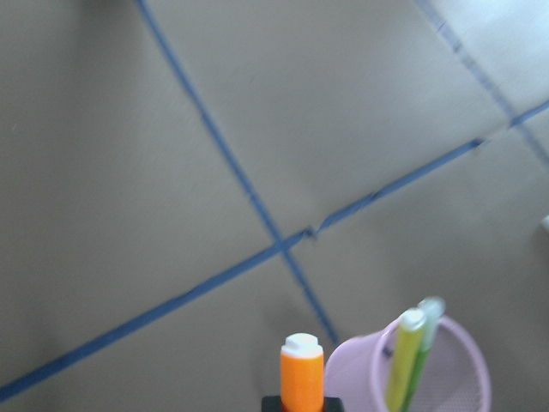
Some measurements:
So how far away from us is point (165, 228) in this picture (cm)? 36.8
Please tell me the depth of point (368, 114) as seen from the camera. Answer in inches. 19.5
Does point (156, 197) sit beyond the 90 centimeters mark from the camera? no
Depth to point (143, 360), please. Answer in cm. 31.8
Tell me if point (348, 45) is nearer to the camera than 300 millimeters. no
